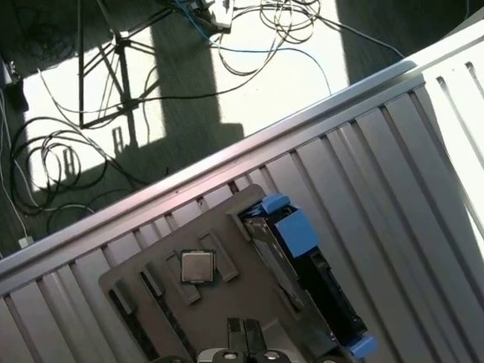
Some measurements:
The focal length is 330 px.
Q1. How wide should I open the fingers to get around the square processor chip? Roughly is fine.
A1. 4 cm

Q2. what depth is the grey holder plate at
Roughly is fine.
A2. 34 cm

